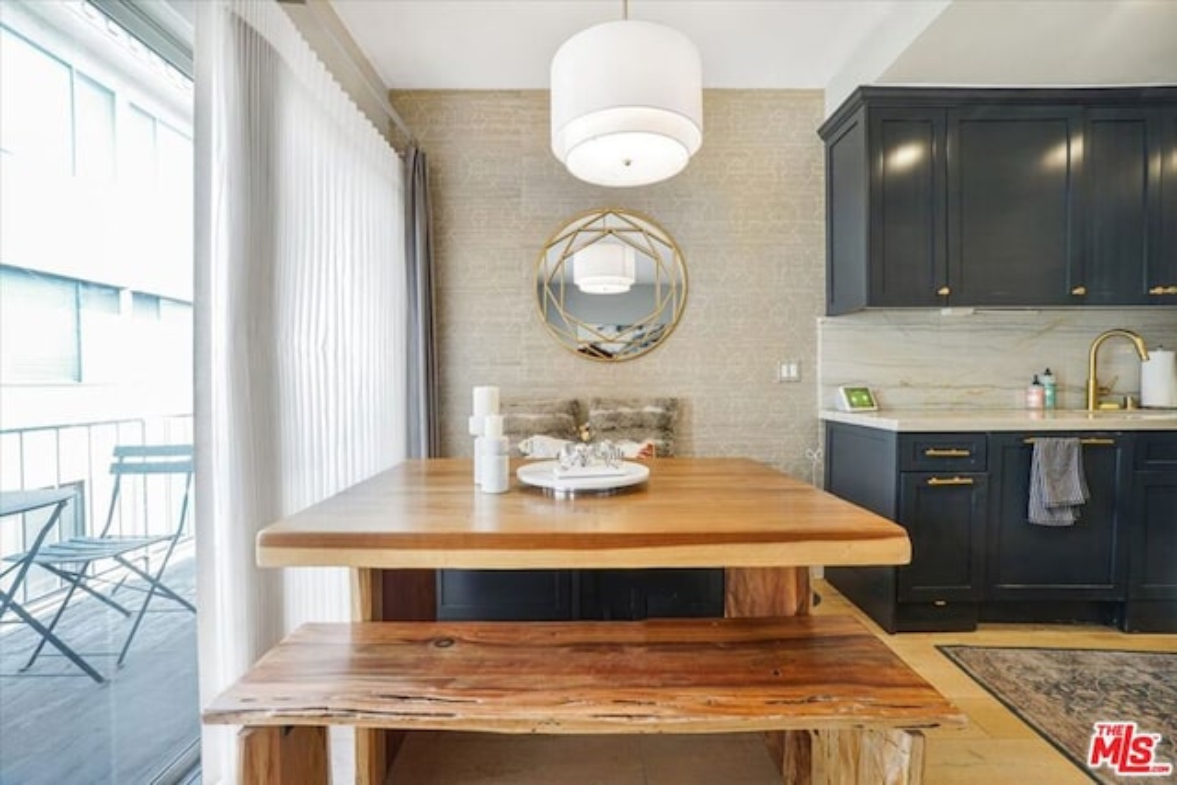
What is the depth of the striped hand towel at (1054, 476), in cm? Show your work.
Edge pixels: (1058, 437), (1058, 526)
Physical span ≈ 40.0 cm
Span in the image = 526 - 437 = 89 px
Focal length ≈ 570 px
Distance from the camera = focal length · physical span / span in the image = 570 · 40.0 / 89 = 256.2 cm
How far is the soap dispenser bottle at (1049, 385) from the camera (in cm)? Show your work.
Edge pixels: (1046, 367), (1053, 408)
Physical span ≈ 23.1 cm
Span in the image = √((1053 - 1046)² + (408 - 367)²) = 42 px
Distance from the camera = focal length · physical span / span in the image = 570 · 23.1 / 42 = 313.5 cm
